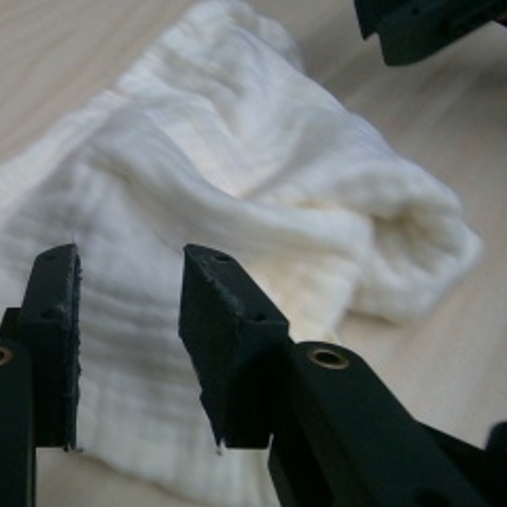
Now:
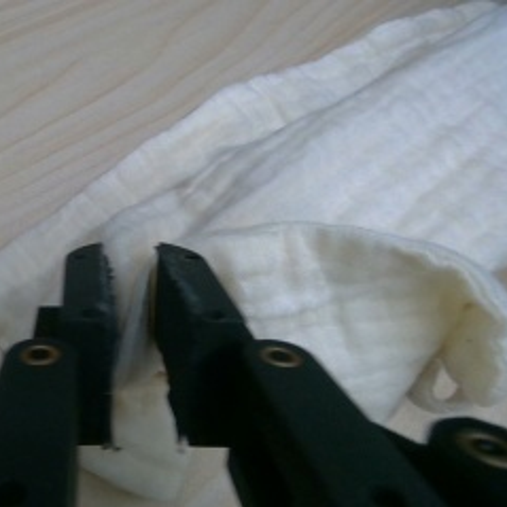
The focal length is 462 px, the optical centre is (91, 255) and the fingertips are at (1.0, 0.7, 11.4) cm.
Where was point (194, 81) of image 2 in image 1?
[48, 109]
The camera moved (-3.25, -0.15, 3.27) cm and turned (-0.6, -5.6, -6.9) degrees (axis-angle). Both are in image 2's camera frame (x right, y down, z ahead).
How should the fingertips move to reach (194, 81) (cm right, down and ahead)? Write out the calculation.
Match in image 1: (48, 109)
Lens distortion: small
With the camera's turn undone = (48, 109) rotated by (0.6, 5.6, 6.9) degrees = (111, 103)
Parallax in x = 111 - 194 = -83 px
Pixels from centre = 111 - 91 = 20 px
Depth = (focal length * move right - pixels from centre * move ahead) / parallax = (462 * (-3.25) - 20 * 3.27) / (-83) = (-1501.5 - 65.4) / (-83) = -1566.9 / (-83) = 18.9 cm
Right of the camera = (x - centre x) * depth / focal length = (194 - 91) * 18.9 / 462 = 4.2 cm
Down from the camera = (y - centre y) * depth / focal length = (81 - 255) * 18.9 / 462 = -7.1 cm
From the fingertips = (right, down, depth) - fingertips = (4.2, -7.1, 18.9) - (1.0, 0.7, 11.4) = (3.2, -7.8, 7.5) cm
Between the fingers? no
